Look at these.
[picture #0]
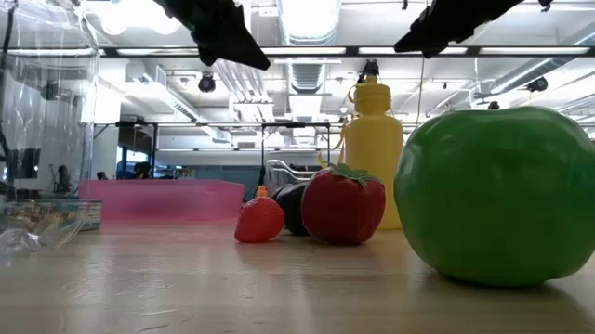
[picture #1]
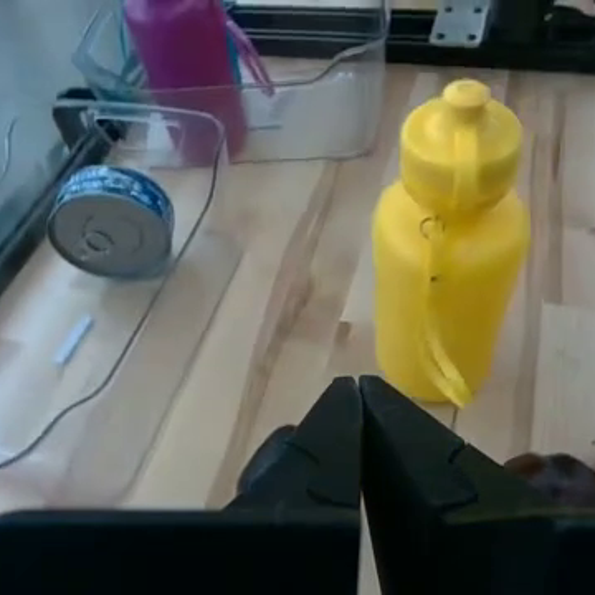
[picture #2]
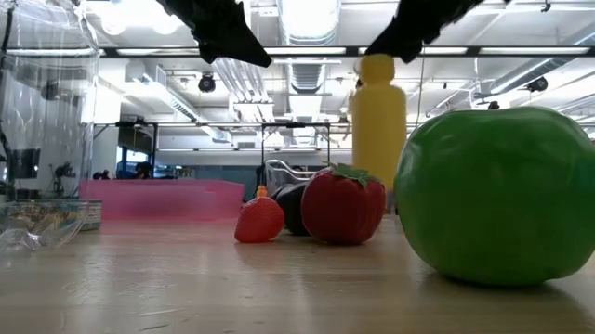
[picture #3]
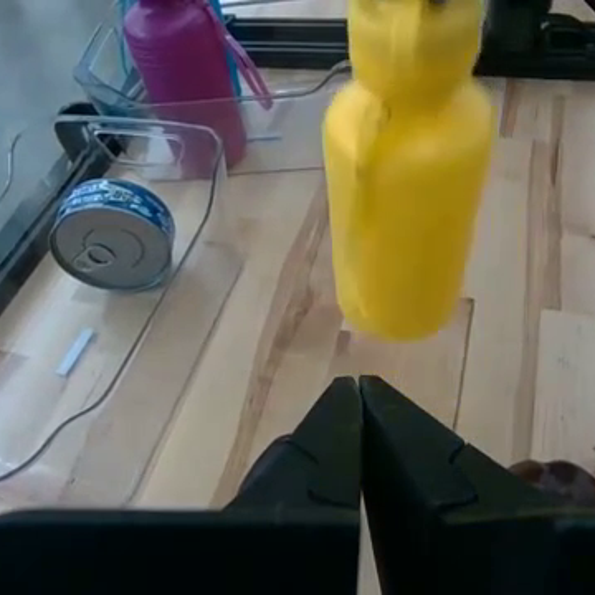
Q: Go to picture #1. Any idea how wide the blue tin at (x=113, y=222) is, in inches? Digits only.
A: 3.2
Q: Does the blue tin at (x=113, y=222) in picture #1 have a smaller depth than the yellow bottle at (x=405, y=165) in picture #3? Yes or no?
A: No.
